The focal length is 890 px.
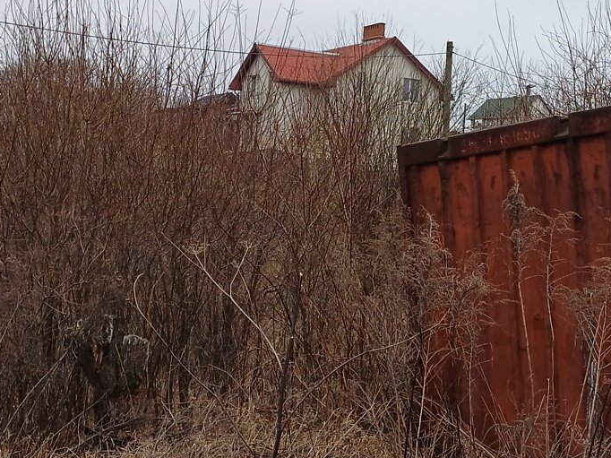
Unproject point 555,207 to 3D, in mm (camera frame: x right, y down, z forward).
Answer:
(1383, -122, 4883)

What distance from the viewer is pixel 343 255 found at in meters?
6.44

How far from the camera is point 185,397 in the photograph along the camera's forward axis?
601 centimetres

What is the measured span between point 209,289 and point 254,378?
674mm

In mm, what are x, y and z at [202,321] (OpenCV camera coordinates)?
(-704, 630, 6147)

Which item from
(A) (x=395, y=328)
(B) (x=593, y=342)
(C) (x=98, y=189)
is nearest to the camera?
(B) (x=593, y=342)

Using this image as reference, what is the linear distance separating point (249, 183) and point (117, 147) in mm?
1086

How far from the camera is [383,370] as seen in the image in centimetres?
546

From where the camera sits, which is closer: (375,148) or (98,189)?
(98,189)

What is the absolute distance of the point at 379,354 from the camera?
5.27 m

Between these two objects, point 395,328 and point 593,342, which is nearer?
point 593,342

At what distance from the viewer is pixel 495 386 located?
5176mm

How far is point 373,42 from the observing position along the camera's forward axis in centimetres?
1017

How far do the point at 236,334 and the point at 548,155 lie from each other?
8.12 feet

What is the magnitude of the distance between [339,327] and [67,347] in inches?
70.9

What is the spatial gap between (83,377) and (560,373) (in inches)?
113

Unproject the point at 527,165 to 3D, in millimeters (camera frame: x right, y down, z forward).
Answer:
(1264, -365, 5028)

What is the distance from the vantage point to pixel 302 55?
28.6 feet

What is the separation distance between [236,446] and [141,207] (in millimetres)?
2028

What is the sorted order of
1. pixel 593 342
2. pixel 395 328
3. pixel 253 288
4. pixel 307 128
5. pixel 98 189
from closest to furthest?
pixel 593 342 → pixel 253 288 → pixel 395 328 → pixel 98 189 → pixel 307 128

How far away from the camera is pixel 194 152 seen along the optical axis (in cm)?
652

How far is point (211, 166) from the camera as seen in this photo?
21.7 ft

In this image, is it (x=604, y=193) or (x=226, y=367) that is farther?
(x=226, y=367)
